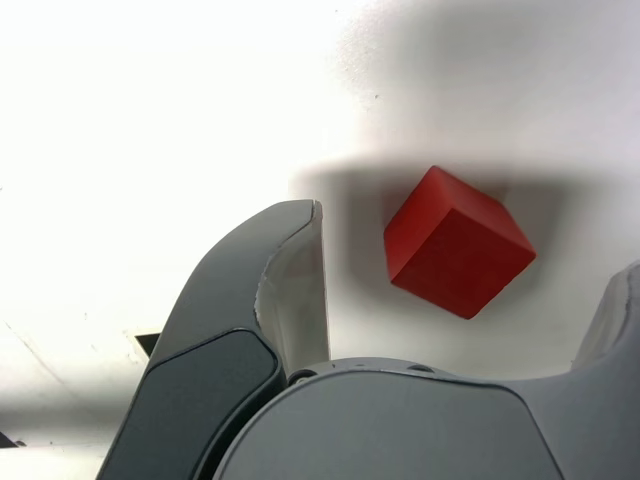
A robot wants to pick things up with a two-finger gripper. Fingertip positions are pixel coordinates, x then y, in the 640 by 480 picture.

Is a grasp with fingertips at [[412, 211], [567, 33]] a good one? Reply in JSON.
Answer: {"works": false, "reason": "finger_hits_object"}

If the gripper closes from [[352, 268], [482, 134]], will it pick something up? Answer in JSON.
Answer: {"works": true}

